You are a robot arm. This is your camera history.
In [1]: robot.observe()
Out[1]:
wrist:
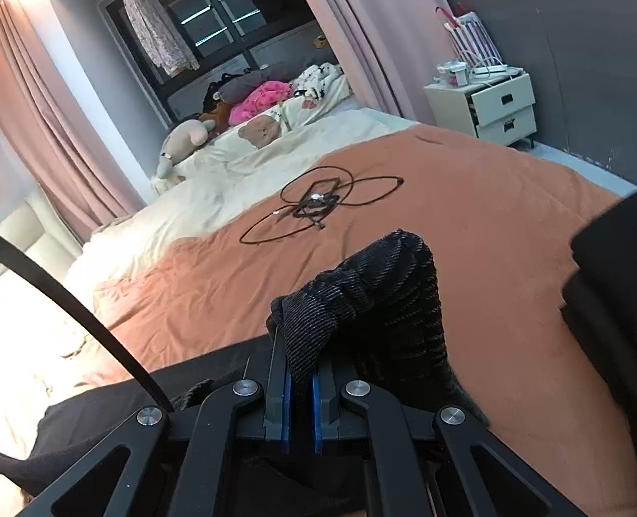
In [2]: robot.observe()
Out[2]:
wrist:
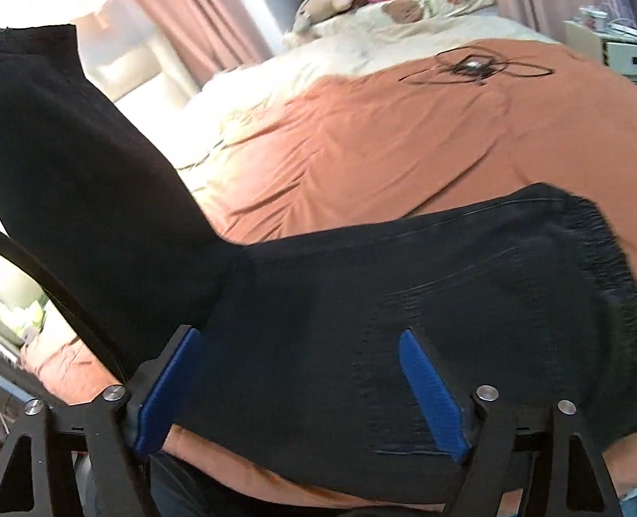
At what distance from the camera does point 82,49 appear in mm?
Its depth is about 849 mm.
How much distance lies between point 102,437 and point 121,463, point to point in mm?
roughly 10 mm
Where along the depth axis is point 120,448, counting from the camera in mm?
Maybe 49 mm.
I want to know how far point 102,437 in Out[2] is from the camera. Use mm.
About 50 mm.
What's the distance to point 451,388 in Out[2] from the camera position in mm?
It's about 77 mm away.
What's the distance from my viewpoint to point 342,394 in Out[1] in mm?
I'd say 79 mm.
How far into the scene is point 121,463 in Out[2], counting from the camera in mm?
Looks like 45 mm.
